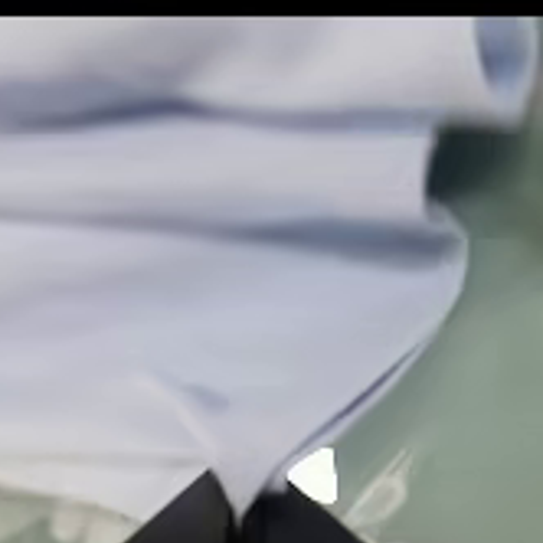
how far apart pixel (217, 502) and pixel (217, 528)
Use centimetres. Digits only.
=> 1.2
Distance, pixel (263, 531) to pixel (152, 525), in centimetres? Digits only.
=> 2.6
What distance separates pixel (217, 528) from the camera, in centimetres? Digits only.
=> 14.4
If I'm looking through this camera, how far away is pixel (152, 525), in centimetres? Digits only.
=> 14.3
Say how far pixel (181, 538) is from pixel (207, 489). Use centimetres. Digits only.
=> 2.7
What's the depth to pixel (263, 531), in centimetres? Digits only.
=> 15.6
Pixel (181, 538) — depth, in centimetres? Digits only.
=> 13.7
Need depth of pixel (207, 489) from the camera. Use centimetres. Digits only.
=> 16.4
